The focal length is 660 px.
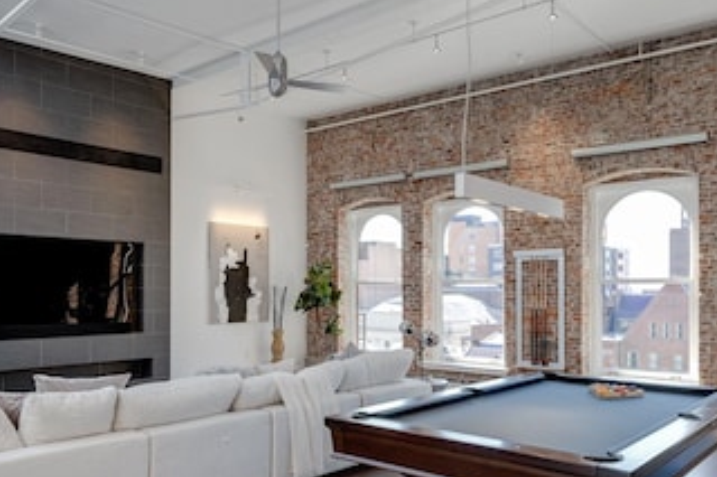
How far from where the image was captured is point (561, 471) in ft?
7.61

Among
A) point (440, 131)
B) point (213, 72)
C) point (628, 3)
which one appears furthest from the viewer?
point (440, 131)

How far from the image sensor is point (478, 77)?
338 inches

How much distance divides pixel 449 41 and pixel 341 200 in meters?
3.34

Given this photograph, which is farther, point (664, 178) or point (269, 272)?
point (269, 272)

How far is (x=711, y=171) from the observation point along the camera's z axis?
6.94 metres

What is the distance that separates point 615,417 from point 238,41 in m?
5.34

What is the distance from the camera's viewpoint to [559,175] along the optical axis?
7.87 metres

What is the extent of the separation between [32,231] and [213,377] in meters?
3.70

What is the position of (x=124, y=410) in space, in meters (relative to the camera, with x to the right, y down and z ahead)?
(-1.31, 0.96, 3.52)

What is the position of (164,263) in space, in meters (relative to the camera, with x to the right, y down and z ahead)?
(-2.37, 0.32, 7.88)

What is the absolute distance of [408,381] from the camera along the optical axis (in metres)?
5.55

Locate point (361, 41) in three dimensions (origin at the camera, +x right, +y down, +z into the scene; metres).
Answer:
(0.01, -2.06, 7.24)

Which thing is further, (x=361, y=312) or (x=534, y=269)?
(x=361, y=312)

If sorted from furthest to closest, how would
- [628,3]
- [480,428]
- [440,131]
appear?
[440,131], [628,3], [480,428]

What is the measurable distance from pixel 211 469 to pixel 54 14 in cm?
460

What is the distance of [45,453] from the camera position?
3.09 metres

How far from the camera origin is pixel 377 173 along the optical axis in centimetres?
960

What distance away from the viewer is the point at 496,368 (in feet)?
27.5

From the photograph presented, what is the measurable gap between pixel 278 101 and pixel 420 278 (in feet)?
10.3

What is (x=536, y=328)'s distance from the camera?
792 centimetres

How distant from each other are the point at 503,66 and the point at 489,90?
1.16 ft
